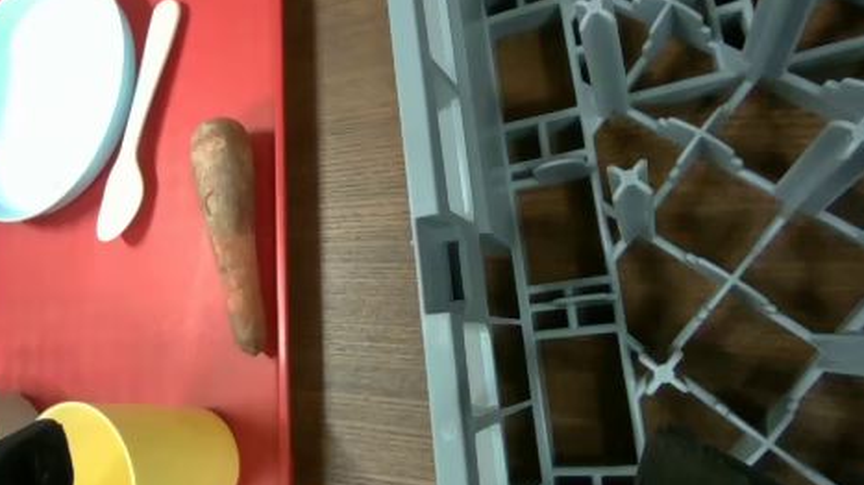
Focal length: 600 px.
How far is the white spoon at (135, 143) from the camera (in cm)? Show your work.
Actual size ≈ 15.5 cm
Edges: (112, 240), (171, 1)
Size in pixels = √((171 - 112)² + (240 - 1)²) = 246 px
Depth = focal length × actual size / size in pixels = 600 × 15.5 / 246 = 37.8 cm
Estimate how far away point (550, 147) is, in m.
0.259
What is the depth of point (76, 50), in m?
0.421
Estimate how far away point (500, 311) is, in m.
0.253
